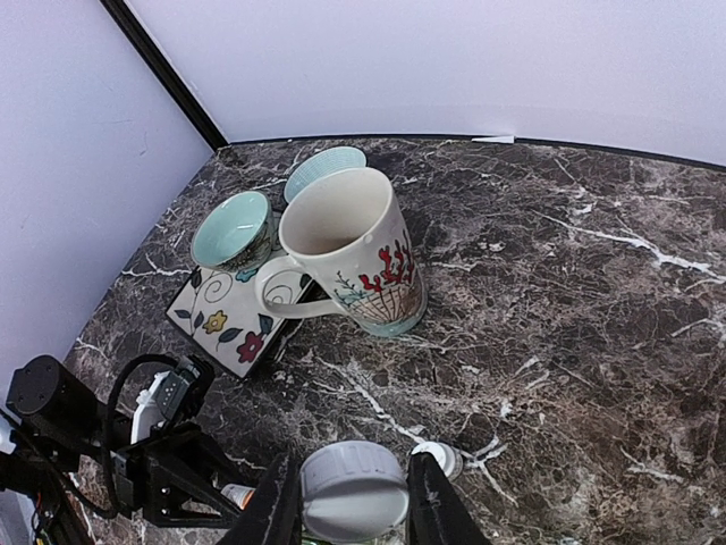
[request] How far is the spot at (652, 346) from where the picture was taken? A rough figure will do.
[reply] about 0.25 meters
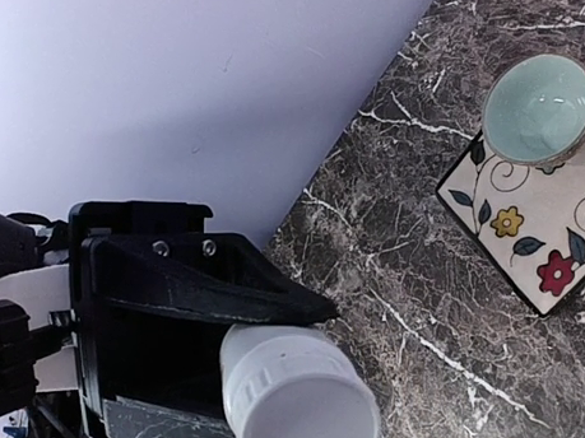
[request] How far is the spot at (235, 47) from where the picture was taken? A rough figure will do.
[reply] about 0.64 meters
